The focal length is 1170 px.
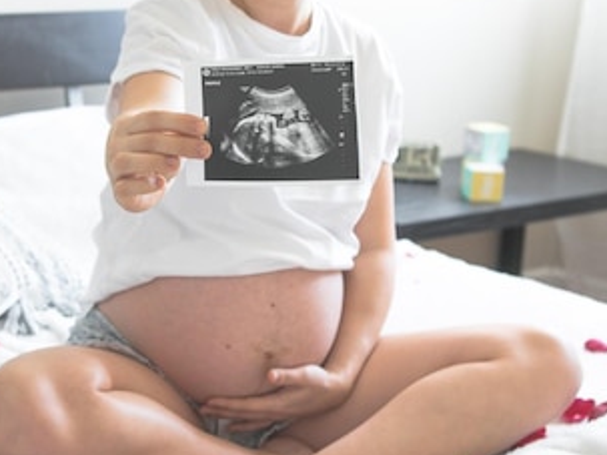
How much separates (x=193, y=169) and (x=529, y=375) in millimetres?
413

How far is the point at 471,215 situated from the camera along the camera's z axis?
7.47 feet

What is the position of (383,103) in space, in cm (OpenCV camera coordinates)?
(10, -15, 143)

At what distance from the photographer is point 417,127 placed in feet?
9.17

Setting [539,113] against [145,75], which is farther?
[539,113]

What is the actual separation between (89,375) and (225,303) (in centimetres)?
18

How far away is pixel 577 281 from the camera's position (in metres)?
3.06

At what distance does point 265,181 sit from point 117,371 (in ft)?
0.88

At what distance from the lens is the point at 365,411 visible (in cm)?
132

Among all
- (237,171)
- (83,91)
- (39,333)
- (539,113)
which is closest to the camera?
(237,171)

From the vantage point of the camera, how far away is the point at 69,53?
2.06 m

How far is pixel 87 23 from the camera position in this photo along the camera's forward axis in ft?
6.83

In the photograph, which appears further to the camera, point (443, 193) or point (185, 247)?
point (443, 193)

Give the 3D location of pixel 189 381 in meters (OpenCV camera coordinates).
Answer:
(-0.12, 0.17, 1.28)

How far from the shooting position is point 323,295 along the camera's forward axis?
1.33 metres

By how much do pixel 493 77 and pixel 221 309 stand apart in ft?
5.91

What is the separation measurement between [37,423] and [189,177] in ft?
0.89

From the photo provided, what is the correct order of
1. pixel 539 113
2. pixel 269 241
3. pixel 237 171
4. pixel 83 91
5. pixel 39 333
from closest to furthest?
pixel 237 171
pixel 269 241
pixel 39 333
pixel 83 91
pixel 539 113

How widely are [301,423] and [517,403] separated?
247 mm

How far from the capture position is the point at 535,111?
3040mm

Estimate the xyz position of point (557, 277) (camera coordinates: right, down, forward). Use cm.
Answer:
(65, 13, 312)

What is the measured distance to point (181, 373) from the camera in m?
1.28

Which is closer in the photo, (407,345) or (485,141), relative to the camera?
(407,345)
